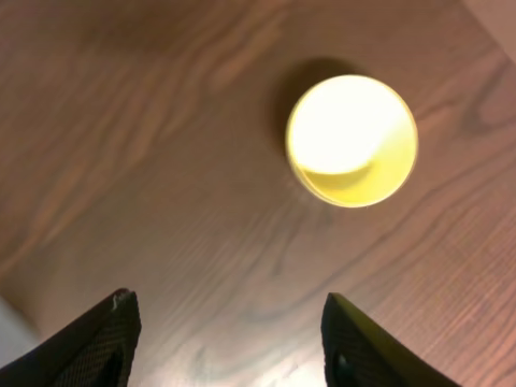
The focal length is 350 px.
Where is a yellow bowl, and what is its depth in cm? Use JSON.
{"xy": [359, 187], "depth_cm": 35.0}
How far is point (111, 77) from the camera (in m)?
0.344
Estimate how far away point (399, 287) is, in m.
0.363
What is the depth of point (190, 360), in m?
0.346
